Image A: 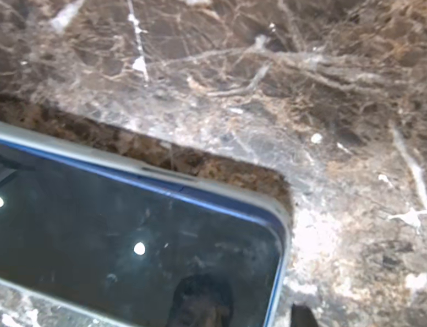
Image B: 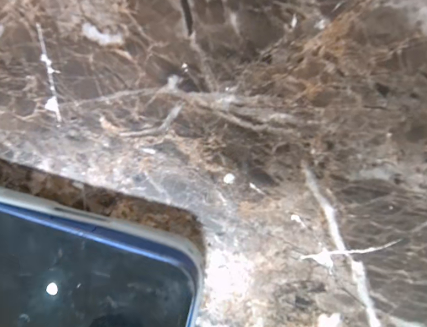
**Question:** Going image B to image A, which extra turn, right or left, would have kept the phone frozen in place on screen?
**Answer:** right

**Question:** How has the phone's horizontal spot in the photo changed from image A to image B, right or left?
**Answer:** left

